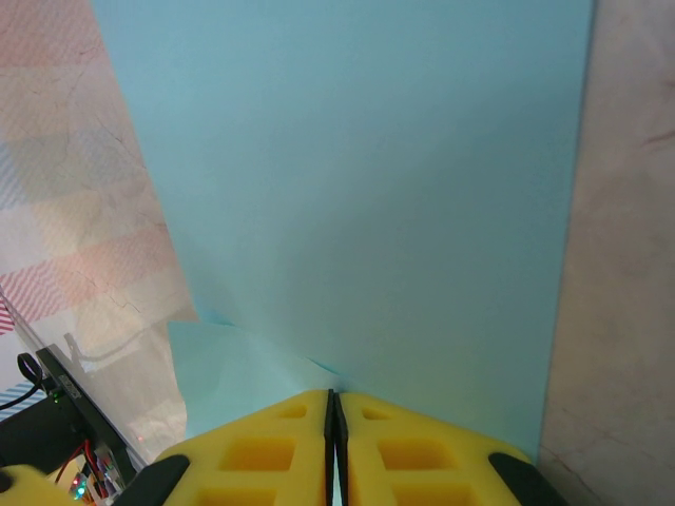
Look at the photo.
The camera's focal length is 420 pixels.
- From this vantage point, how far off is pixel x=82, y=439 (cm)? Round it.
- 37 cm.
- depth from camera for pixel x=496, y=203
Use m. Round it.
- 0.05 m.
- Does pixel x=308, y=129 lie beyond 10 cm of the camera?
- No.
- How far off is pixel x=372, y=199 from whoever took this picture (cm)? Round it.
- 7 cm.
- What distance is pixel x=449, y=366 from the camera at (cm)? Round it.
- 7 cm.
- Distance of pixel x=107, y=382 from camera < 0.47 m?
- Yes.
